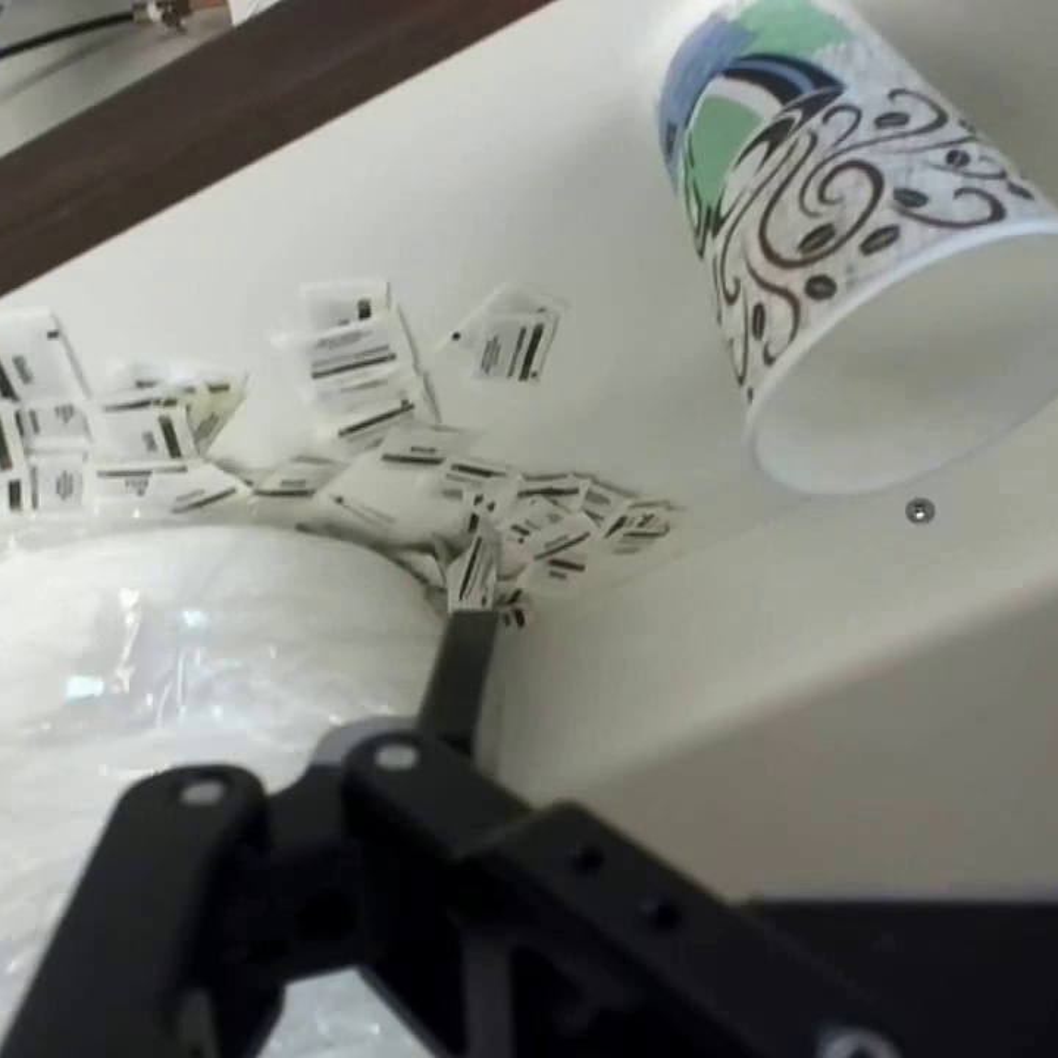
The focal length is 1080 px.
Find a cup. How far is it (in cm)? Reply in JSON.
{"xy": [919, 299], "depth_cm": 21.7}
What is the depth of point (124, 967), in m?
0.084
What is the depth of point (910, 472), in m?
0.276
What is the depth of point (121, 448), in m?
0.345
